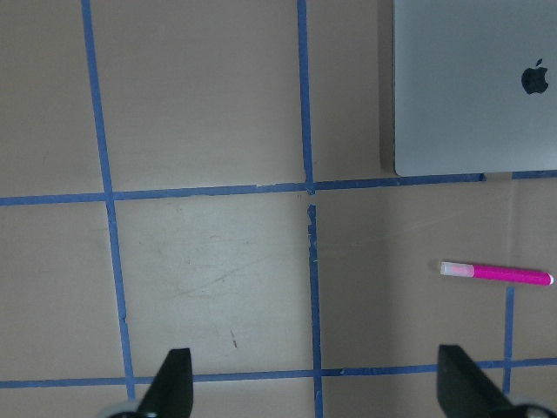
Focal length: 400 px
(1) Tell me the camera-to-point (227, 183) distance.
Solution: It's 47.8 cm away.
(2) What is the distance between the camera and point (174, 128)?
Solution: I'd say 46.9 cm.
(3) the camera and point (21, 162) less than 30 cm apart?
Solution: No
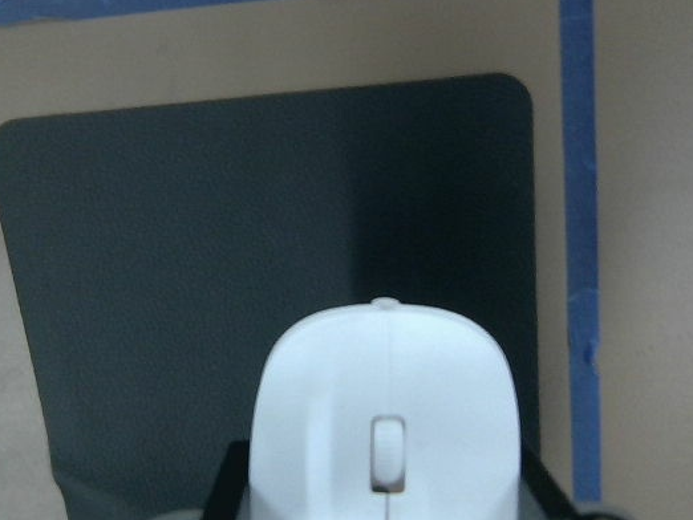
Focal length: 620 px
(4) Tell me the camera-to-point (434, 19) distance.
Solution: It's 17.9 cm away.
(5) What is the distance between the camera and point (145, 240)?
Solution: I'd say 19.0 cm.
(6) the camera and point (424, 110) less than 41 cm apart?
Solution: Yes
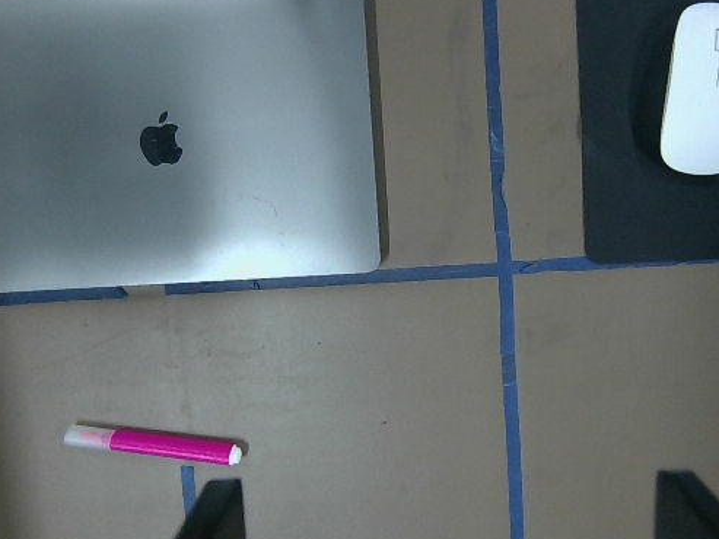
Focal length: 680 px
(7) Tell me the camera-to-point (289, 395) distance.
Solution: It's 51.1 cm away.
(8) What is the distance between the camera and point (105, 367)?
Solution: I'd say 52.7 cm.
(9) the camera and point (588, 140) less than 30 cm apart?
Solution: No
